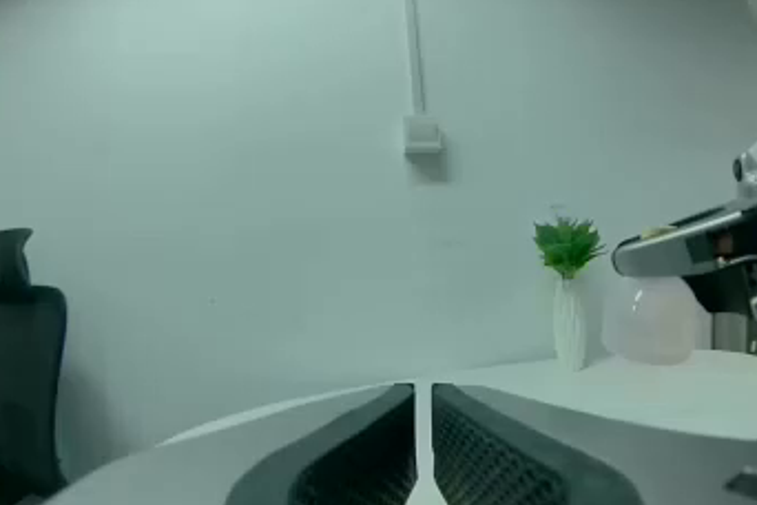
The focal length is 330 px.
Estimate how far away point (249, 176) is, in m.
0.75
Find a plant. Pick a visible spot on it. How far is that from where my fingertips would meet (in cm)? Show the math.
Where the fingertips would meet: pixel (436, 377), depth ~ 11.0 cm
Plant: pixel (567, 244), depth ~ 67.1 cm
Ahead = object depth - fingertip depth = 67.1 - 11.0 = 56.1 cm
Right of the fingertips ~ 31.9 cm
Down from the fingertips ~ -1.0 cm
Distance = sqrt(ahead**2 + right**2 + down**2) = sqrt(56.1**2 + 31.9**2 + (-1.0)**2) = 64.5 cm
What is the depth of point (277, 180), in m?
0.76
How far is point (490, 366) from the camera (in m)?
0.79
